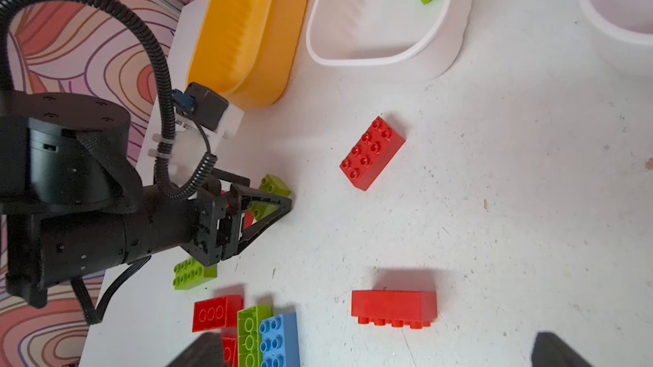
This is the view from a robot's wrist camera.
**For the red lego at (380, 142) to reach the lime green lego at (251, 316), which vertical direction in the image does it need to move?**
down

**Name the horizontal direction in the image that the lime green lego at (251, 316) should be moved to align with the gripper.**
right

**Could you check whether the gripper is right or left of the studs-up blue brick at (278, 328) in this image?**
right

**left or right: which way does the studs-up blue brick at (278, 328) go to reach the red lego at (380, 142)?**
right

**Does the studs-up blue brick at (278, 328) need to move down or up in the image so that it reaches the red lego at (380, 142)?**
up

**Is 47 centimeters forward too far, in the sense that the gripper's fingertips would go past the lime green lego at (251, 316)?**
yes

